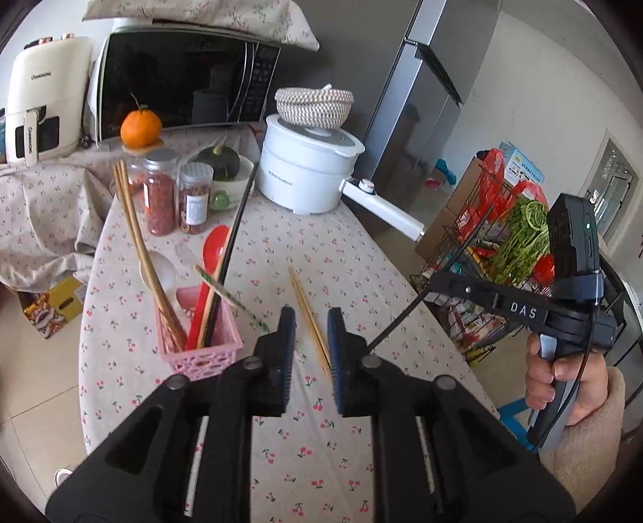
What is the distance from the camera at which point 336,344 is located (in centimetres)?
8.5

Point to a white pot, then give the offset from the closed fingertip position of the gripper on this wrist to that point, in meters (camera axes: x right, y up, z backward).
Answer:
(309, 177), offset (-0.002, 0.190, -0.362)

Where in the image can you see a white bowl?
(240, 188)

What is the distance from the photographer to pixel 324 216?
1.942 feet

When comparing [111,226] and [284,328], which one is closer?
[284,328]

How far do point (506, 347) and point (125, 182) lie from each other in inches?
51.85

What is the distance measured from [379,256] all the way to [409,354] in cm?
24.1

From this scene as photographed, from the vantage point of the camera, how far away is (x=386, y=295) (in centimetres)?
45.4

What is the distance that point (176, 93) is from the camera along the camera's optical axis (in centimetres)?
40.6

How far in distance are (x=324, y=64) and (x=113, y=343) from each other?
2.823 feet

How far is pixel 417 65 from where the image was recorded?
0.456 meters

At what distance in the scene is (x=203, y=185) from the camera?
36.5 cm

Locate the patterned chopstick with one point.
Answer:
(231, 298)

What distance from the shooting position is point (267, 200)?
569 mm

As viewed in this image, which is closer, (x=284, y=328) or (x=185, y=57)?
(x=284, y=328)

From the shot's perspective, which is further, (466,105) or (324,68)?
(466,105)

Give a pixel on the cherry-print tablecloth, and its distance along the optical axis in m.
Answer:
(361,262), 0.509 m

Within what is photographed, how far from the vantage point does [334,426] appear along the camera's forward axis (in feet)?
0.814

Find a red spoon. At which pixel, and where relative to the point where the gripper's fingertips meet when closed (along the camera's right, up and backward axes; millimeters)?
[211, 258], offset (-98, 30, -99)

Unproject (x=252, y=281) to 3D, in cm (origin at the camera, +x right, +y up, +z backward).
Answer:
(-9.4, -4.5, -38.7)

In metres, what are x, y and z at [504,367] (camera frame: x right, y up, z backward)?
(0.820, -0.481, -0.718)

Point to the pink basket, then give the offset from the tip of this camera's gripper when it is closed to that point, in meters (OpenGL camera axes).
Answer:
(201, 358), offset (-0.099, -0.061, -0.064)

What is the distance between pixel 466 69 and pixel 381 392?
1216mm
